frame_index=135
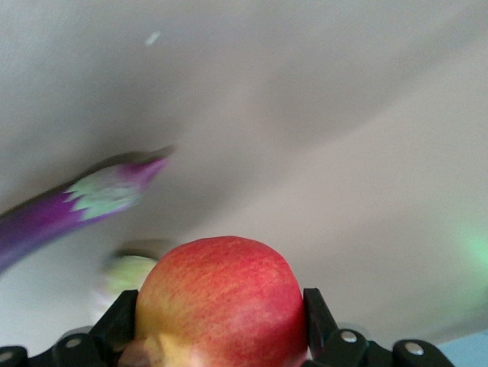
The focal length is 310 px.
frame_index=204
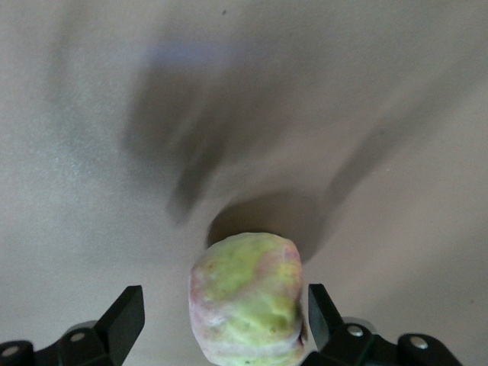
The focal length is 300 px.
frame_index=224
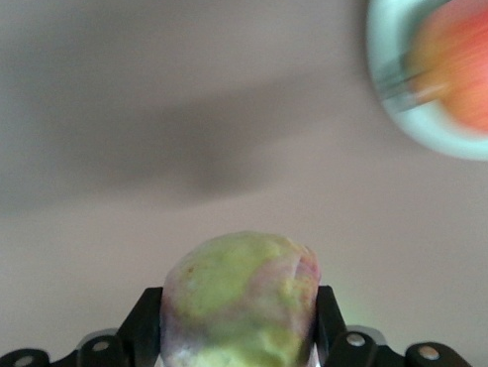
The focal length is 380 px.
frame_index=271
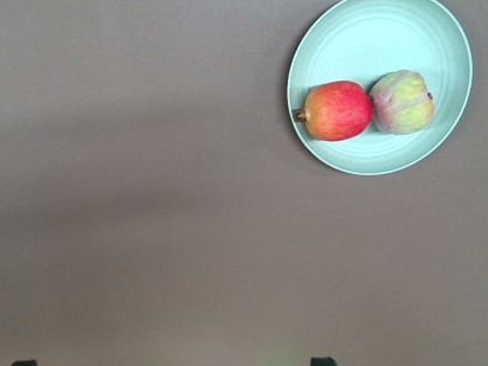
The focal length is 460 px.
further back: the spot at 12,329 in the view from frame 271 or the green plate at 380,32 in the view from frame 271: The spot at 12,329 in the view from frame 271.
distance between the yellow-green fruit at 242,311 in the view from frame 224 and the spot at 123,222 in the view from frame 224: 0.218 metres.
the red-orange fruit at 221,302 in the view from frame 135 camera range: 0.117 metres.
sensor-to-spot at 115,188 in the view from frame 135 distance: 0.242 metres.
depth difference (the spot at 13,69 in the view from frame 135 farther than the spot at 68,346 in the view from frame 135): 0.095 metres.
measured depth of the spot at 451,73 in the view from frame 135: 0.236 metres.
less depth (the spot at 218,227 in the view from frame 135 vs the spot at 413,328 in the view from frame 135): The spot at 218,227 in the view from frame 135.
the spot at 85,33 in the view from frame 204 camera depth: 0.113 metres.
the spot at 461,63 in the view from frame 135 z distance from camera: 0.230 metres.
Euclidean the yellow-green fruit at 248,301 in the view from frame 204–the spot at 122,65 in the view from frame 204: 0.118 metres.
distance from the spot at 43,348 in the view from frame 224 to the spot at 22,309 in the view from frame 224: 0.095 metres.
